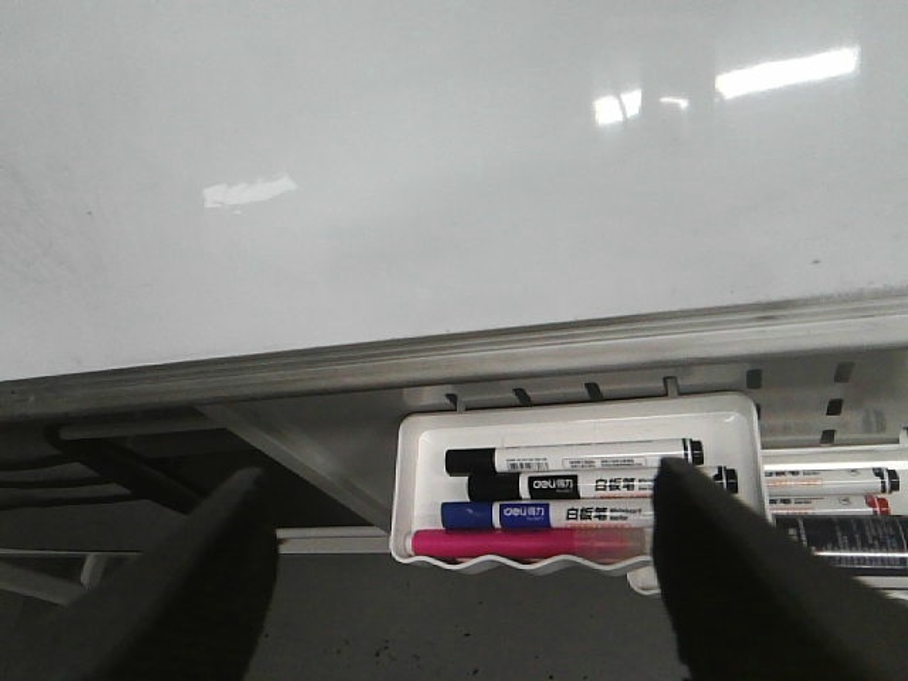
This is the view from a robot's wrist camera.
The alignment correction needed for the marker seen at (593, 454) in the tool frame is 77 mm right and 132 mm down.
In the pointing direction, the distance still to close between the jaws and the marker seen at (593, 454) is 237 mm.
